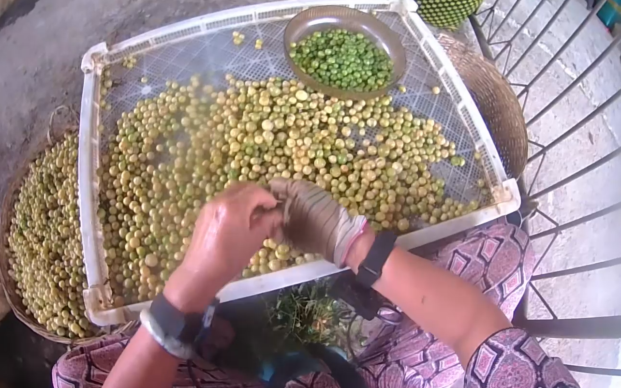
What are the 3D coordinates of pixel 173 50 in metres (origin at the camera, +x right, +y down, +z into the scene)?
(-0.294, -0.331, 0.561)

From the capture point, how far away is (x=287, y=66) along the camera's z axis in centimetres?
57.4

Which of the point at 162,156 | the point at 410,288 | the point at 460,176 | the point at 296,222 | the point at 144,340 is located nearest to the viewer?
the point at 144,340

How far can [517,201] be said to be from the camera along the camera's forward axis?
49.5 centimetres

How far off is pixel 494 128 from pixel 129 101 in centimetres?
108.7

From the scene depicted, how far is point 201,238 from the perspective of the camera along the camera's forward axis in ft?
0.914

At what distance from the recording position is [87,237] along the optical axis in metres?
0.386

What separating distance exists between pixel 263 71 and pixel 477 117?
1.524 ft

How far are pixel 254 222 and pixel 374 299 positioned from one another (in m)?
0.174

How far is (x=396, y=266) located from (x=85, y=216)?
48.3 centimetres

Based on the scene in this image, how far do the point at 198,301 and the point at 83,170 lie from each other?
1.217ft

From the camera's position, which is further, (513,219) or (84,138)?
(513,219)

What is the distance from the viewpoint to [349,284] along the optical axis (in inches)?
13.27

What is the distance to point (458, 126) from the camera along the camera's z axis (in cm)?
58.9

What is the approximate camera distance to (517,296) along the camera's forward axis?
0.337m

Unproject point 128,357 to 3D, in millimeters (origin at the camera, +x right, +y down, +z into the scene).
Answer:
(-173, 157, 214)

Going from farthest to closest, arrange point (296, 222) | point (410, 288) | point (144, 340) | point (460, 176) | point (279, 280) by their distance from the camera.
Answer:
point (460, 176)
point (279, 280)
point (296, 222)
point (410, 288)
point (144, 340)

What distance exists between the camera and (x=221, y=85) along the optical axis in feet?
1.745

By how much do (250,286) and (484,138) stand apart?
545 mm

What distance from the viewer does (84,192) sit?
1.329 feet

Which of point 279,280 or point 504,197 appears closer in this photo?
point 279,280

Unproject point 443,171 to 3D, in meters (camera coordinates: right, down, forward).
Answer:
(0.266, -0.050, 0.549)

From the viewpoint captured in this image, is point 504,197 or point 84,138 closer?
point 84,138
